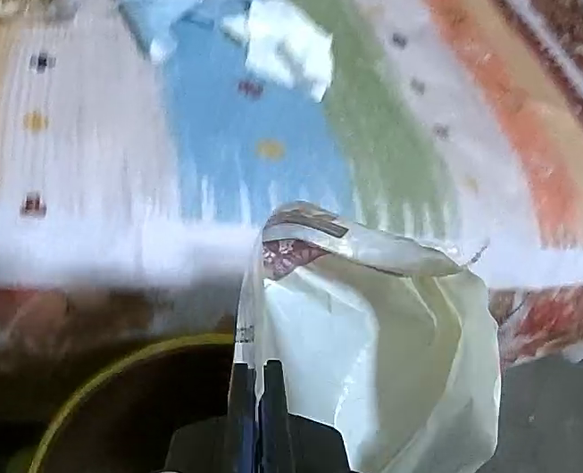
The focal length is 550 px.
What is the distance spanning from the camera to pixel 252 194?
32.4 cm

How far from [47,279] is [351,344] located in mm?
176

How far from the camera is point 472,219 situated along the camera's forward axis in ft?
1.401

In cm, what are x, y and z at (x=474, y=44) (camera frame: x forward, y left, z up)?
(61.0, -22.3, 23.2)

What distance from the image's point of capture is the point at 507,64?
2.029ft

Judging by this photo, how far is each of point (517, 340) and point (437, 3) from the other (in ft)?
1.375

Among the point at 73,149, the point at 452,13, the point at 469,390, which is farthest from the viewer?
the point at 452,13

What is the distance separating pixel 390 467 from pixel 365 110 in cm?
32.7

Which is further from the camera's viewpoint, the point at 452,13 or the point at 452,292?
the point at 452,13

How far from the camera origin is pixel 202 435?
0.096 meters

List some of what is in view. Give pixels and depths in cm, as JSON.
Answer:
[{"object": "cream bag", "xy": [407, 355], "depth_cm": 14.8}, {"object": "brass-rimmed bin", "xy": [59, 444], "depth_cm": 26.1}, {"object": "bed", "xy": [87, 230], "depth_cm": 26.8}]

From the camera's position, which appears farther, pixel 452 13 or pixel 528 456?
pixel 528 456

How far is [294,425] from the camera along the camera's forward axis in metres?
0.099

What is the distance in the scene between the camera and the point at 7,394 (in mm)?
312

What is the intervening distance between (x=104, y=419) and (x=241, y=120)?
0.205 m

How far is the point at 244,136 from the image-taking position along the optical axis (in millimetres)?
343

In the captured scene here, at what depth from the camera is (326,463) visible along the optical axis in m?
0.089

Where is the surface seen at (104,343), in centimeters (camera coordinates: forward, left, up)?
(30.5, 10.9, -6.3)
